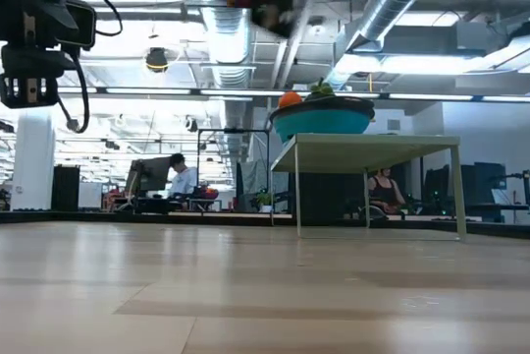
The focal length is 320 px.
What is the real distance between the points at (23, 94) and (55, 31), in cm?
8.1
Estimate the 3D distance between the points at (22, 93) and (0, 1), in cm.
9.4
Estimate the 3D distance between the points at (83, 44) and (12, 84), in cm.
9.2
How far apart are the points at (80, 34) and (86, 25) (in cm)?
1.4
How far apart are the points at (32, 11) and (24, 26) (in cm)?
5.8
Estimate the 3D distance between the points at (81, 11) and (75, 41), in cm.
3.6
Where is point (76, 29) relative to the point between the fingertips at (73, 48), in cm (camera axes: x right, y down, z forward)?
0.7, -1.3, -0.8
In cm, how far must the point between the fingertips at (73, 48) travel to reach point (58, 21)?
2.4
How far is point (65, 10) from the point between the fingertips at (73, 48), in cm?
3.6
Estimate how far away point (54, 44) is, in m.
0.383
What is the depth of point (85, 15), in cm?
37.2
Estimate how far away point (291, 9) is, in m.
0.333
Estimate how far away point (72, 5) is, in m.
0.360
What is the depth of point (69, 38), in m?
0.377
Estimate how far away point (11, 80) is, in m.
0.348
